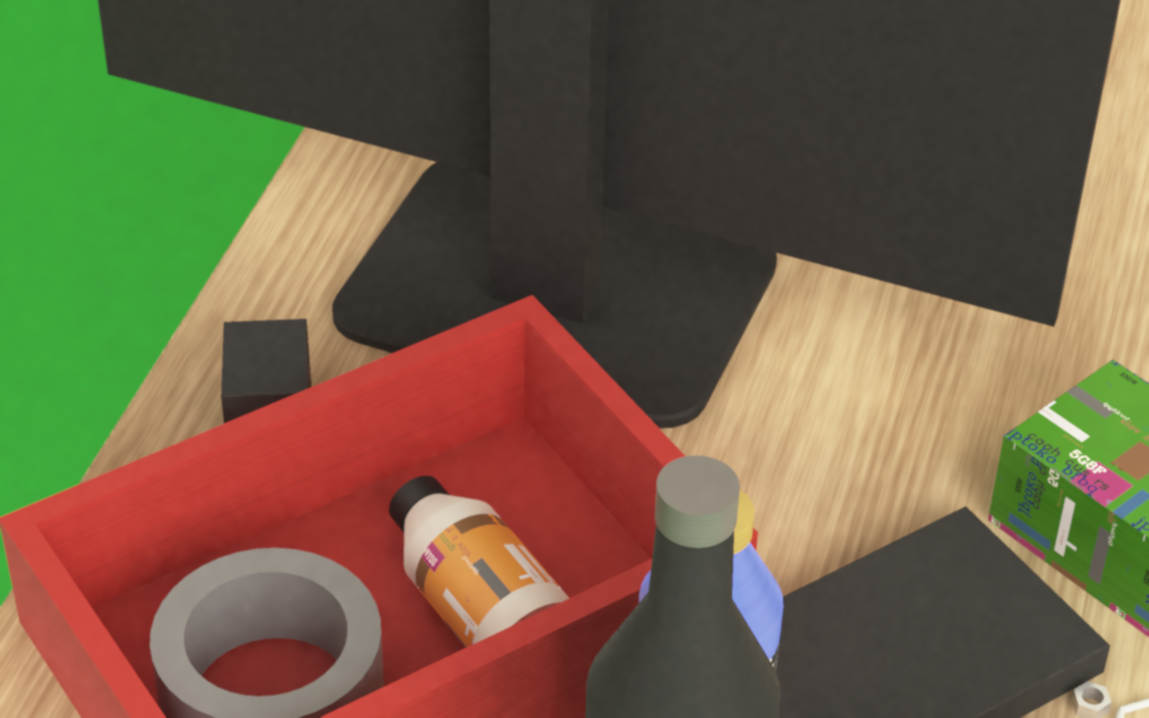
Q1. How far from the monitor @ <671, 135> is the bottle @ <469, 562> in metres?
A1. The distance is about 0.26 metres.

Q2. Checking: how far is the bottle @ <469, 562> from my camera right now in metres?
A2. Approximately 1.21 metres.

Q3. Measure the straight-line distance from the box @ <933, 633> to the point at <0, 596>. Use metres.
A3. 1.35 metres

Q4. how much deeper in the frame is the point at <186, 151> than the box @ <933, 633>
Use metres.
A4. 1.64 metres.

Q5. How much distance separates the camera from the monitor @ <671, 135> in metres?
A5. The monitor @ <671, 135> sits about 1.33 metres away.

